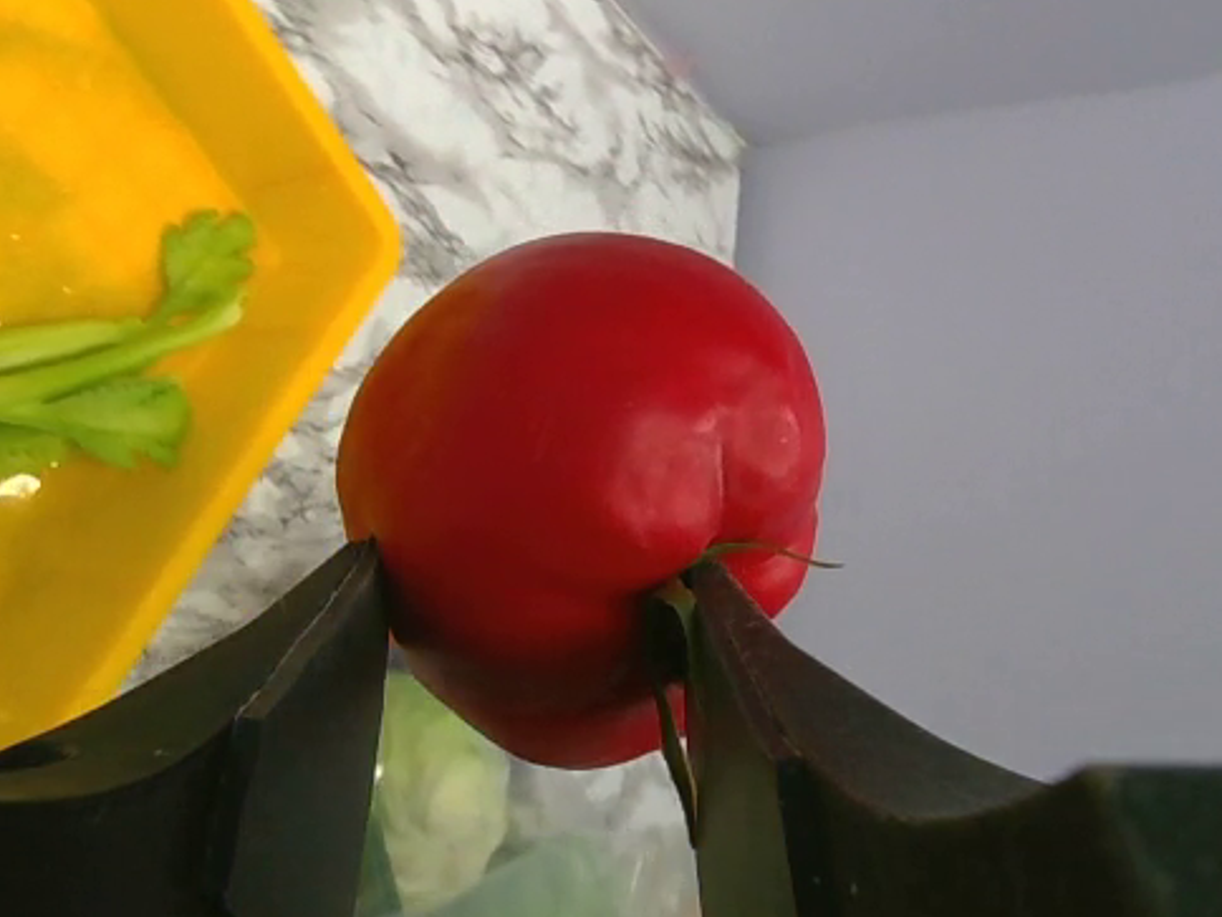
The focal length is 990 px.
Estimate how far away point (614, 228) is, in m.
0.71
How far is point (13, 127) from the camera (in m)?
0.34
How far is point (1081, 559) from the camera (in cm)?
73.1
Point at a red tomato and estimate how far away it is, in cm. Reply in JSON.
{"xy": [579, 486], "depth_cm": 12.1}
